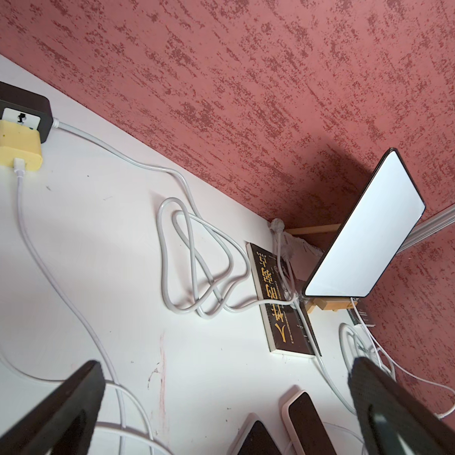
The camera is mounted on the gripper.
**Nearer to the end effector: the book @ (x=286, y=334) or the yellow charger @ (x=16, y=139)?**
the yellow charger

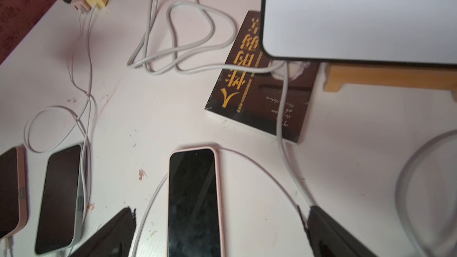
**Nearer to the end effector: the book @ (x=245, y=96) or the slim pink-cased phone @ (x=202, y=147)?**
the slim pink-cased phone

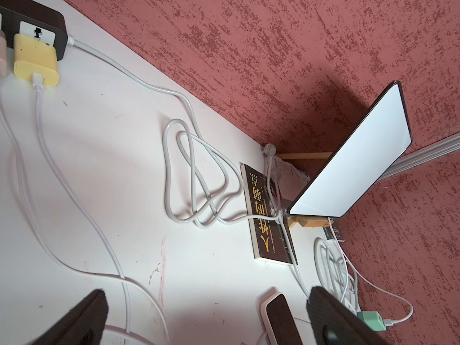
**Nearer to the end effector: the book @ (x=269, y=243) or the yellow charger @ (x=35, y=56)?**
the yellow charger

